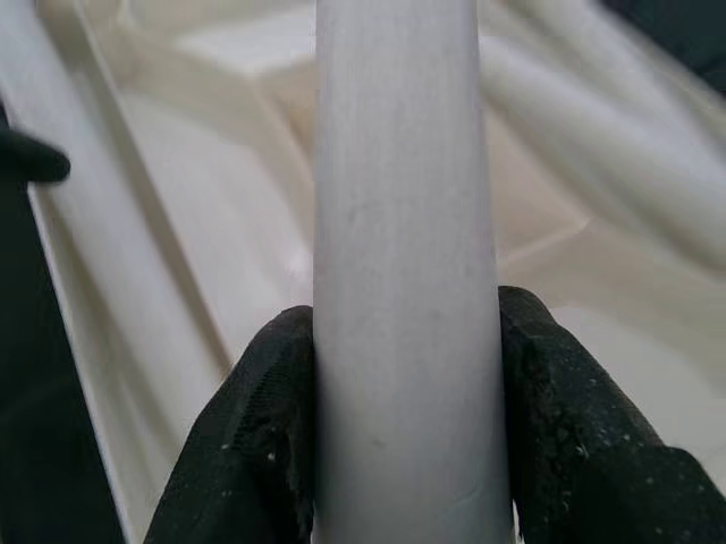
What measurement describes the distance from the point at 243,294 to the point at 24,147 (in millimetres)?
89

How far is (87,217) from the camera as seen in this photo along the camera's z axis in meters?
0.19

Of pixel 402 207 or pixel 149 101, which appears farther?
pixel 149 101

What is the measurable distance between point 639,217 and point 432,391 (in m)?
0.17

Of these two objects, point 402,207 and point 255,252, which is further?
point 255,252

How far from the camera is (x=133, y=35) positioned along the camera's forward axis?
0.25 meters

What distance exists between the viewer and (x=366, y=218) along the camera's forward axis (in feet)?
0.24

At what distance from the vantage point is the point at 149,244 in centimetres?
19.4

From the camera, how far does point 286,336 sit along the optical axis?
75mm

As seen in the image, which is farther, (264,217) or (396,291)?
(264,217)

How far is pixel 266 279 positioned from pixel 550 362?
151 millimetres

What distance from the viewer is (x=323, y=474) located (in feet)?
0.24

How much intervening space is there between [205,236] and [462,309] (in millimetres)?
163

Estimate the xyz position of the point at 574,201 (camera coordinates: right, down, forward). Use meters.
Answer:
(0.095, -0.030, 0.205)

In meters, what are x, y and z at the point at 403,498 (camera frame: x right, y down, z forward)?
(0.006, 0.033, 0.067)

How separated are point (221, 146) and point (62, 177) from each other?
8.3 cm

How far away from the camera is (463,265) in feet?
0.23

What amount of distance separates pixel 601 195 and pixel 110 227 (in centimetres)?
20.8

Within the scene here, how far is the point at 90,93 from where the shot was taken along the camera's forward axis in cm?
23.7

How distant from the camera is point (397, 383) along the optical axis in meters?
0.07

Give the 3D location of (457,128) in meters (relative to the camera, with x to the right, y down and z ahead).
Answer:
(0.016, -0.024, 0.078)
